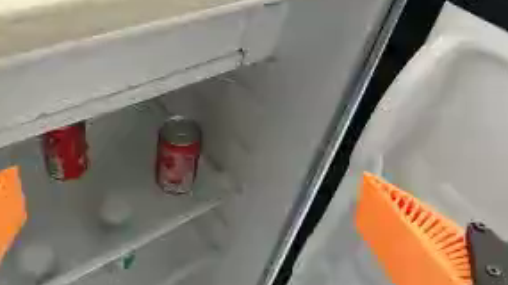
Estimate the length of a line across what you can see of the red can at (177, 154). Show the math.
Actual size: about 10.6 cm
Opposite edges: (174, 193), (181, 117)
Size in pixels = sqrt((181 - 174)^2 + (193 - 117)^2) = 76 px
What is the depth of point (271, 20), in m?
0.423
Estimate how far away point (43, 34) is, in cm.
18.3
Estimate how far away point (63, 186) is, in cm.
58.4
